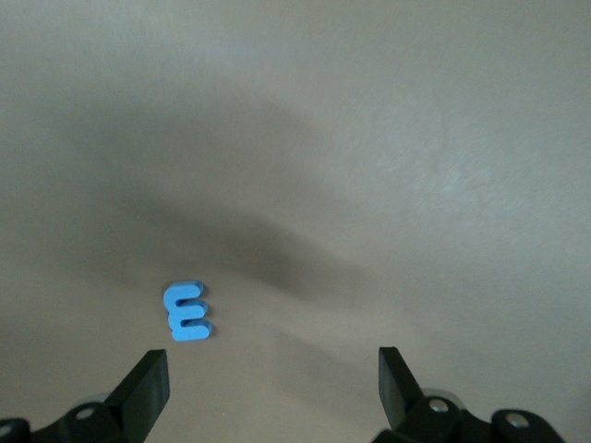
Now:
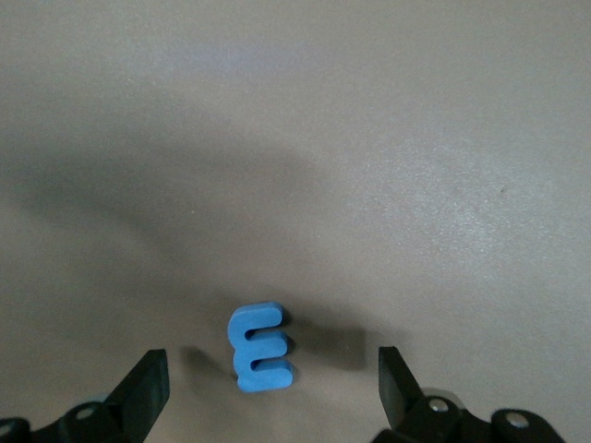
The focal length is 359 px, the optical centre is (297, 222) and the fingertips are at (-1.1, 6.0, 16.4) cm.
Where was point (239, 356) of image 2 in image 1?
[172, 317]
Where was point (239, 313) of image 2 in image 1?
[171, 288]
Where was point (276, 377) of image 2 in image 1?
[198, 332]
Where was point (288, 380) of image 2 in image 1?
[206, 334]
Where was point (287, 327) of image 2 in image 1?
[205, 297]
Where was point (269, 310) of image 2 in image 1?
[192, 287]
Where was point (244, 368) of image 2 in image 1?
[175, 325]
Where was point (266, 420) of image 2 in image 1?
[192, 361]
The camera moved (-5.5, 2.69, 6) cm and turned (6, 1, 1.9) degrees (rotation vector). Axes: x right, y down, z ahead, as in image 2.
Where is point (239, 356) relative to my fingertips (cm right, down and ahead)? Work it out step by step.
In image 1: (172, 317)
Lens distortion: small
With the camera's turn undone = (172, 317) rotated by (-6, -1, -1.9) degrees = (164, 364)
Parallax in x = 164 - 239 = -75 px
Pixels from centre = 164 - 297 = -133 px
Depth = (focal length · move right - pixels from centre · move ahead) / parallax = (359 · (-5.5) - (-133) · 6) / (-75) = (-1974.5 - (-798)) / (-75) = -1176.5 / (-75) = 15.7 cm
Right of the camera = (x - centre x) · depth / focal length = (239 - 297) · 15.7 / 359 = -2.5 cm
Down from the camera = (y - centre y) · depth / focal length = (356 - 222) · 15.7 / 359 = 5.9 cm
Offset = (right, down, depth) - fingertips = (-2.5, 5.9, 15.7) - (-1.1, 6.0, 16.4) = (-1.4, -0.1, -0.7) cm
Is that point where the fingertips would close? yes
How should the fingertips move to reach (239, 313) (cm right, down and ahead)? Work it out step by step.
In image 1: (171, 288)
Lens distortion: small
With the camera's turn undone = (171, 288) rotated by (-6, -1, -1.9) degrees = (163, 333)
Parallax in x = 163 - 239 = -76 px
Pixels from centre = 163 - 297 = -134 px
Depth = (focal length · move right - pixels from centre · move ahead) / parallax = (359 · (-5.5) - (-134) · 6) / (-76) = (-1974.5 - (-804)) / (-76) = -1170.5 / (-76) = 15.4 cm
Right of the camera = (x - centre x) · depth / focal length = (239 - 297) · 15.4 / 359 = -2.5 cm
Down from the camera = (y - centre y) · depth / focal length = (313 - 222) · 15.4 / 359 = 3.9 cm
Offset = (right, down, depth) - fingertips = (-2.5, 3.9, 15.4) - (-1.1, 6.0, 16.4) = (-1.4, -2.1, -1.0) cm
Is that point where the fingertips would close? no
